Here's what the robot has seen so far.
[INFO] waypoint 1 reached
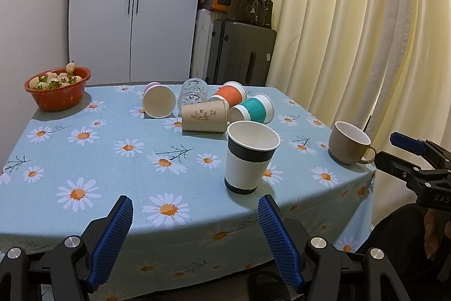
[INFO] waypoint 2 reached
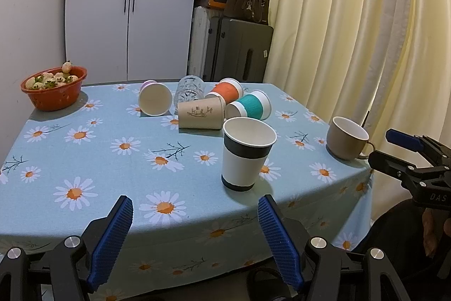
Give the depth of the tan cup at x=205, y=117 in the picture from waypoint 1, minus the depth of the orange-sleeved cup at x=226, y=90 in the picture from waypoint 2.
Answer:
-8.6 cm
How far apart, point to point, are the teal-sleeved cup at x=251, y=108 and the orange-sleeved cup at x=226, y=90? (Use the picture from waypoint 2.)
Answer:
8.5 cm
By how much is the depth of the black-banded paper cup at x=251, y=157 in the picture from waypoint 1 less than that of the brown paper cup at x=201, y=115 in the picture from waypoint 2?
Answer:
14.8 cm
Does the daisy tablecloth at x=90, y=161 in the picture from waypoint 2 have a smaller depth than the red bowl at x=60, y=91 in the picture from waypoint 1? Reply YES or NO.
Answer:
YES
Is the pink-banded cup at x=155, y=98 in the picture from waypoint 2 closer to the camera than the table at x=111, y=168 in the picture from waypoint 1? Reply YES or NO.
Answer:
NO
